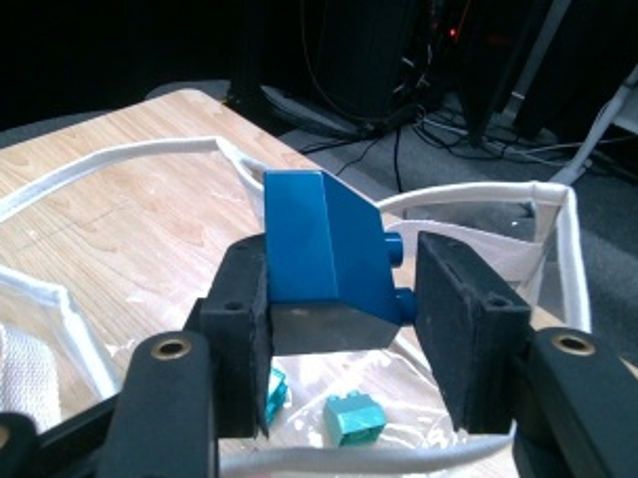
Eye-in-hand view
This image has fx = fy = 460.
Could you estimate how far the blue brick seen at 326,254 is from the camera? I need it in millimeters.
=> 92
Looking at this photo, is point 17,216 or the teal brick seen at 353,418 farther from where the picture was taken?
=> point 17,216
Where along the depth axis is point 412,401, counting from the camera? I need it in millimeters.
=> 339
